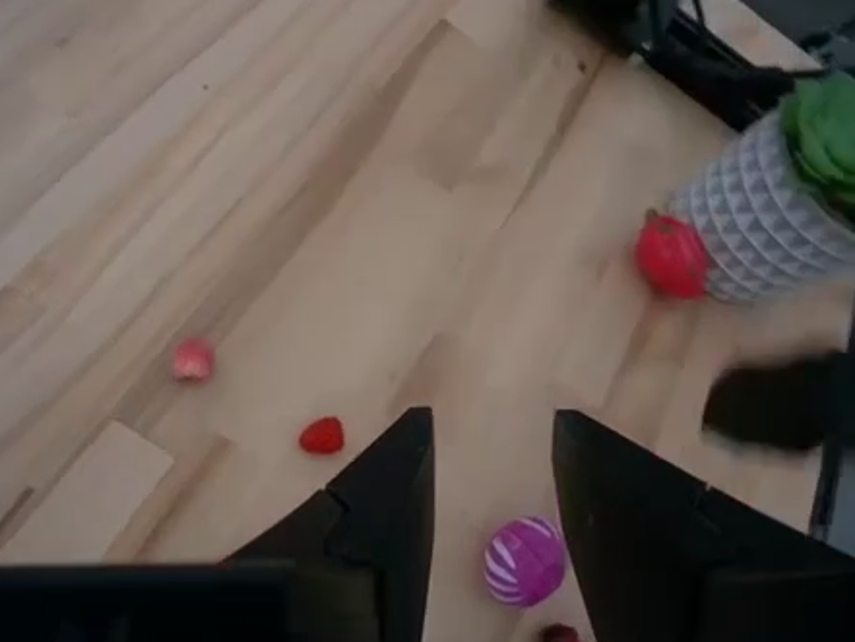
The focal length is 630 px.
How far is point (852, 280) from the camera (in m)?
0.622
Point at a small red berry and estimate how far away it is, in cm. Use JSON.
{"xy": [322, 439], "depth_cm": 38.1}
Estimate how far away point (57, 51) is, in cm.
42.0
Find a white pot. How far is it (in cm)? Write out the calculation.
Pixel: (778, 245)
Opposite edges: (713, 161), (803, 283)
Span in pixels = sqrt((803 - 713)**2 + (283 - 161)**2) = 152 px
Actual span ~ 11.9 cm
Depth = focal length * actual span / span in pixels = 630 * 11.9 / 152 = 49.3 cm
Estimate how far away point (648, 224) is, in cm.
51.1
